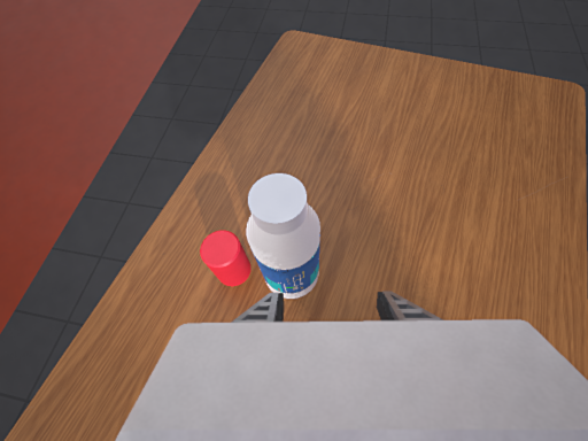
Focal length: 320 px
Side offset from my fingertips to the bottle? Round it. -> 2 cm to the left
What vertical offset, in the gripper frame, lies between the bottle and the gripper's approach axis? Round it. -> 1 cm up
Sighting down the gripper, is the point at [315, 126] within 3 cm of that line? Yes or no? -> No
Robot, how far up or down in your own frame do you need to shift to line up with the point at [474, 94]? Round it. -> 8 cm up
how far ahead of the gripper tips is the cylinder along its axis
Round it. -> 9 cm
